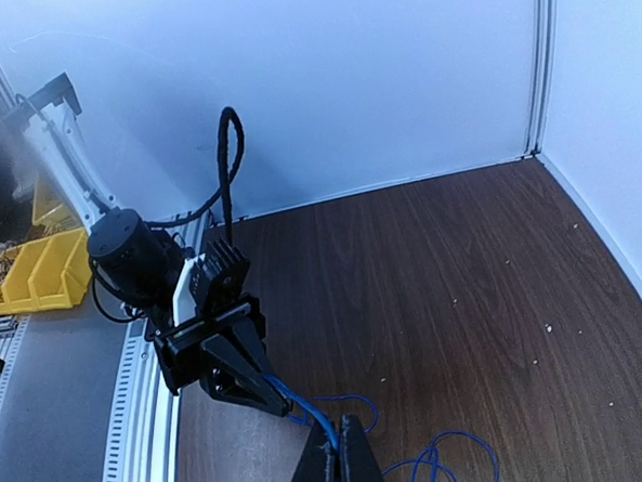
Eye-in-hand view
Prompt: Which is further into the scene, the spot at (505, 481) or the spot at (529, 151)?
Response: spot at (529, 151)

Prompt: Tell me how far into the scene the spot at (607, 118) sits, measured from the camera. [centimeters] Number only.
Response: 44.2

Prompt: Between the spot at (342, 247) and the spot at (339, 165), which is at greater depth?
Response: spot at (339, 165)

Prompt: From the camera, how far is the spot at (291, 282), in centimeters? Number only.
Response: 58.1

Prompt: I want to know how far the spot at (531, 432) is from the camera. [centimeters] Number only.
Response: 34.3

Prompt: Estimate the real-world distance between the spot at (291, 282) and the spot at (529, 151). [centimeters] Number only.
Response: 58.7

Prompt: Estimate, in the real 3D scene, the distance from the spot at (505, 481) to the spot at (607, 118). [centimeters] Number only.
Response: 54.8

Prompt: How long would a straight line from the spot at (531, 432) to the spot at (342, 247) be, in centimeters? Number only.
Response: 40.1

